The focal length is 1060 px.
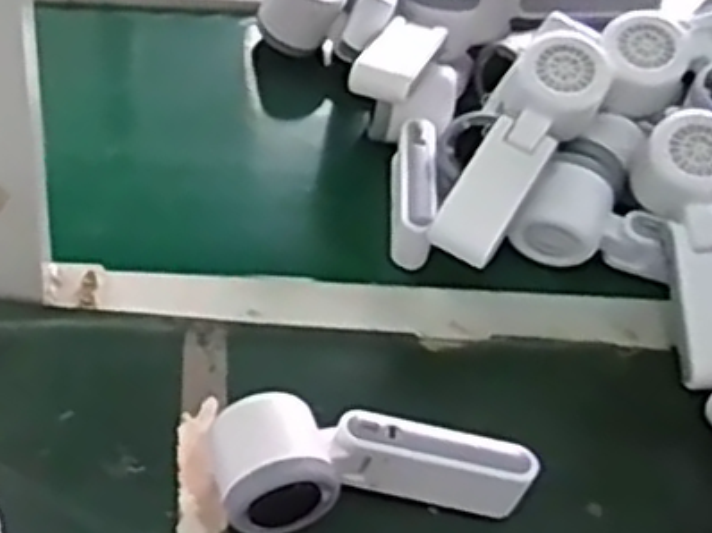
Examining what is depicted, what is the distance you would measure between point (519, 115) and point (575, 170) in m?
0.049

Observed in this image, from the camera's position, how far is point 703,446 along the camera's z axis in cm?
65.0

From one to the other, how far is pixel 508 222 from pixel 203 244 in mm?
195

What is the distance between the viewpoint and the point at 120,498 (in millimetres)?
542

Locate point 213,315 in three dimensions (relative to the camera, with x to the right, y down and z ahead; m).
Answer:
(-0.086, 0.030, 0.632)

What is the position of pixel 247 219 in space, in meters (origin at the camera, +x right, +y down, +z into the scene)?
(-0.076, -0.033, 0.730)

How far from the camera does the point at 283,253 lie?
71.8 cm

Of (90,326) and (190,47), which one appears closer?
(90,326)

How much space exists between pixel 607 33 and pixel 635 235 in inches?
5.58

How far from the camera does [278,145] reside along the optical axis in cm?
80.1

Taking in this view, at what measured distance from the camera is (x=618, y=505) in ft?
1.987

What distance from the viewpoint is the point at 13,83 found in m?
0.508

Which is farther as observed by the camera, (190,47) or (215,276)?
(190,47)

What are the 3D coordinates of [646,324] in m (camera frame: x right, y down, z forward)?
(0.179, 0.037, 0.702)

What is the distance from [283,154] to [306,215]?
0.218 ft

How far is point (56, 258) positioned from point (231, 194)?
0.482 ft

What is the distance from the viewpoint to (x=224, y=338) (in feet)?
2.038

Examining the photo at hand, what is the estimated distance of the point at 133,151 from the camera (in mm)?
741

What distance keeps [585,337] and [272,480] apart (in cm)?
25.3

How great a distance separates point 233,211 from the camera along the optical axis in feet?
2.399
